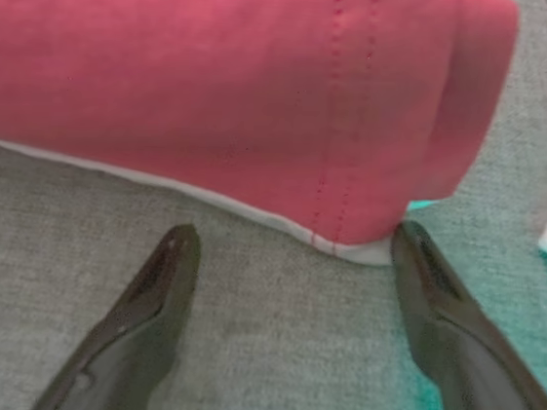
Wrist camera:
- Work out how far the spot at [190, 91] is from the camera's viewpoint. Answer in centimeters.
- about 8.1 cm
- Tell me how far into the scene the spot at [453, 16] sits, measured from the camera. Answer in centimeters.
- about 7.1 cm
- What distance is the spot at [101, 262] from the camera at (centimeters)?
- about 10.0 cm
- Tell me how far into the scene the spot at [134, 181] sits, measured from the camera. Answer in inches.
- about 4.3 in
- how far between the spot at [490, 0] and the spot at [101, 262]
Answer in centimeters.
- about 8.6 cm
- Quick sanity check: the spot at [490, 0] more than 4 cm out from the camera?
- yes
